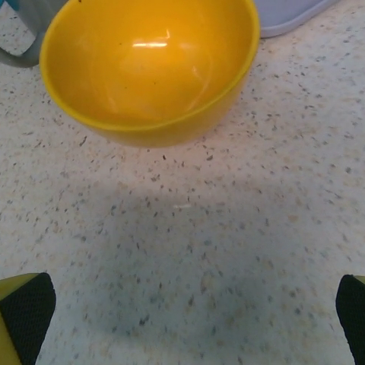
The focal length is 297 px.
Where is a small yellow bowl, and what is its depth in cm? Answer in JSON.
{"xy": [149, 69], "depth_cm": 19.5}
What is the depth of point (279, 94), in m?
0.19
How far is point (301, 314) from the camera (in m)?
0.14
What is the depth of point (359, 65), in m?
0.19
